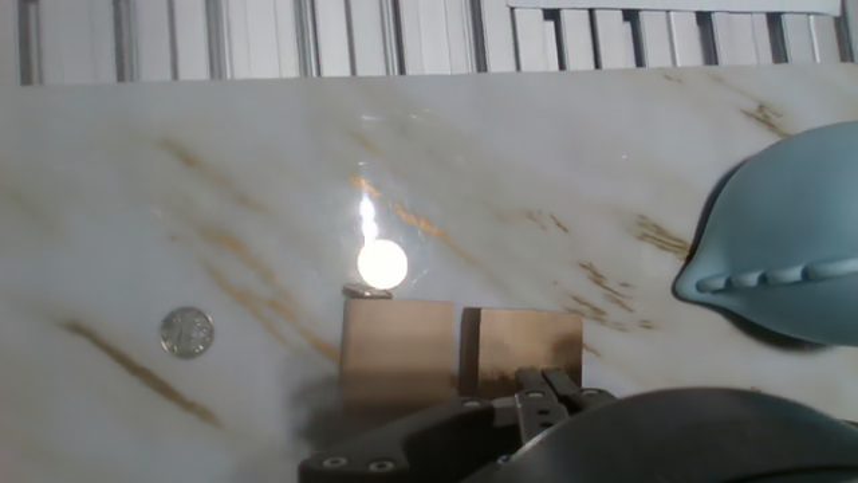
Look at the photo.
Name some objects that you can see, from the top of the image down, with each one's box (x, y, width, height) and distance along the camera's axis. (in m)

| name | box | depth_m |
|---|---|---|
| light blue plastic object | [676, 122, 182, 224] | 0.278 |
| brown wooden block | [341, 299, 113, 113] | 0.262 |
| silver coin | [160, 307, 53, 51] | 0.297 |
| brown wooden block | [458, 309, 125, 89] | 0.269 |

